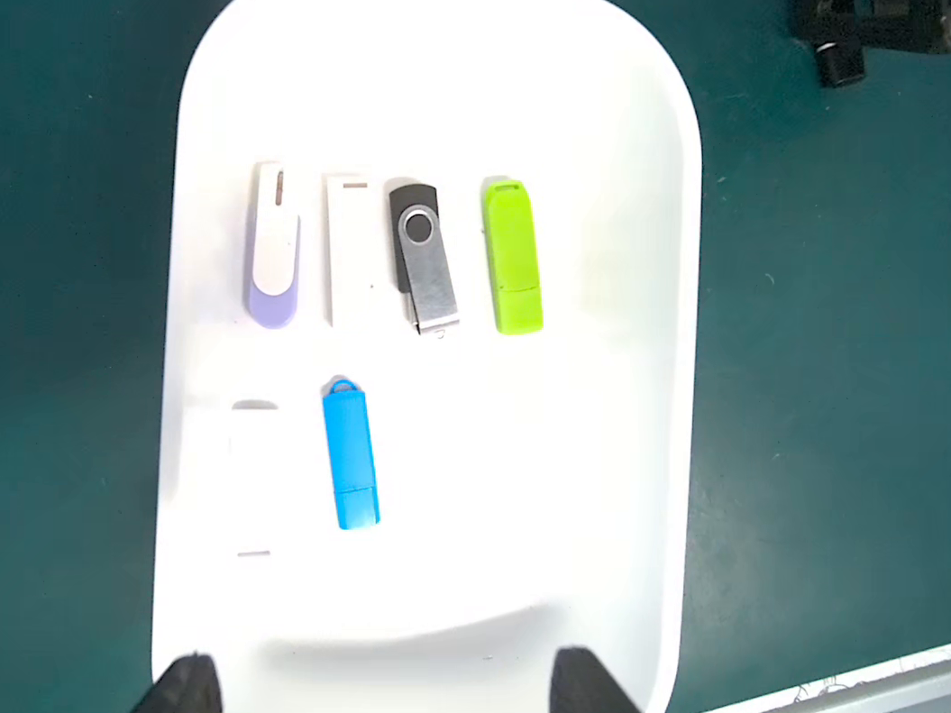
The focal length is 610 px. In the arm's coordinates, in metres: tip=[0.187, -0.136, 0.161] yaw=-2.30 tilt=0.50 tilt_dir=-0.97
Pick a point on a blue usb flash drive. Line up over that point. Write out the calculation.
Blue usb flash drive: pixel (342, 405)
Spot straight below the gripper: (343, 441)
Gap right in the picture ≈ -0.001 m
Gap up in the picture ≈ 0.013 m
Picture right, in the arm's axes = (cos(yaw), sin(yaw)) = (cos(-2.30), sin(-2.30)) = (-0.666, -0.746)
Picture up, in the arm's axes = (-sin(yaw), cos(yaw)) = (0.746, -0.666)
Move = gap right × picture right + gap up × picture up = -0.001 × (-0.666, -0.746) + 0.013 × (0.746, -0.666) = (0.010, -0.008) m
New position = tip + move = (0.187, -0.136) + (0.010, -0.008) = (0.197, -0.144) m
Distance to move = √(0.010² + (-0.008)²) = 0.013 m
Lined up before the move (within 0.02 m)? 0.013 < 0.02, so yes
